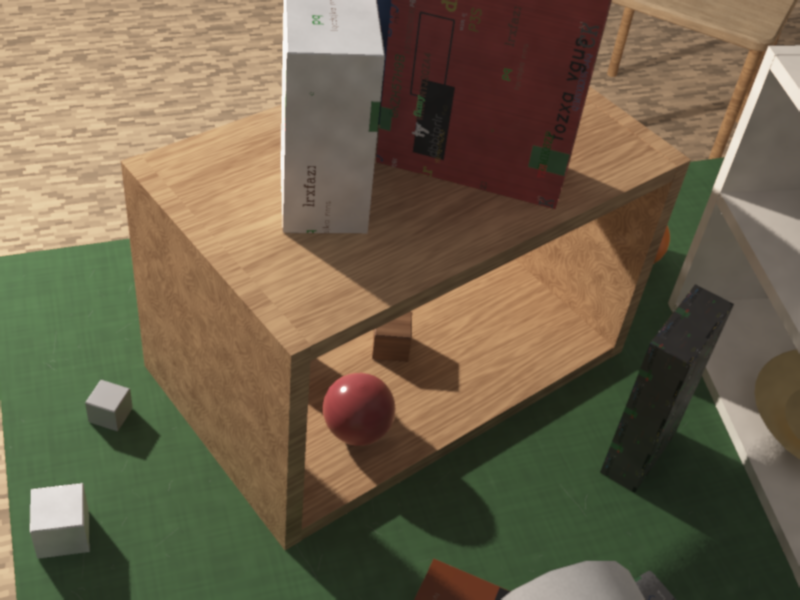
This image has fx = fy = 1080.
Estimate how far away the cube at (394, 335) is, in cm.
105.2
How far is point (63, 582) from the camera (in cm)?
89.6
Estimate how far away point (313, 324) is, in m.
0.78
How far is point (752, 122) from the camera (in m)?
1.00
